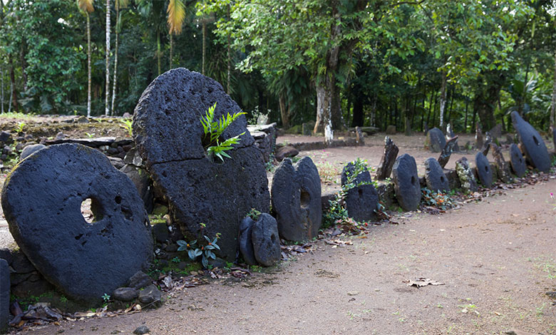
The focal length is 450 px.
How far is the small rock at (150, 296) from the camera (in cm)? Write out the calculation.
Edge pixels: (138, 295), (162, 295)
True size: about 18.1 cm
Apparent size = 162 - 138 = 24 px
Distance = focal length * true size / apparent size = 450 * 18.1 / 24 = 339.4 cm
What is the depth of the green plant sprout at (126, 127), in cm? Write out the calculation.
Edge pixels: (129, 118), (129, 135)
True size: about 32.4 cm
Apparent size = 135 - 118 = 17 px
Distance = focal length * true size / apparent size = 450 * 32.4 / 17 = 857.6 cm
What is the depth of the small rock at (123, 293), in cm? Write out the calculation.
Edge pixels: (112, 294), (138, 294)
True size: about 19.5 cm
Apparent size = 138 - 112 = 26 px
Distance = focal length * true size / apparent size = 450 * 19.5 / 26 = 337.5 cm
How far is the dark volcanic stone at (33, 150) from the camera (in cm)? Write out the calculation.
Edge pixels: (19, 160), (45, 145)
True size: about 37.0 cm
Apparent size = sqrt((45 - 19)^2 + (160 - 145)^2) = 30 px
Distance = focal length * true size / apparent size = 450 * 37.0 / 30 = 555.0 cm
